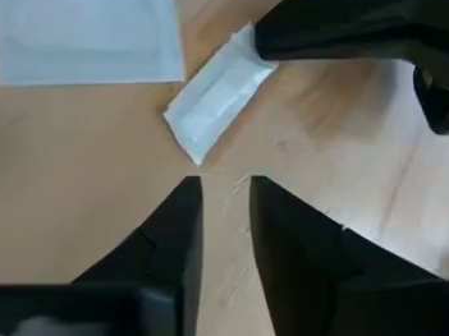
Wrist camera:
From the camera's perspective on the wrist, up or down to point at the strip located at column 216, row 106? -> To point straight at the strip located at column 216, row 106, the robot's hand shifts in its camera picture up.
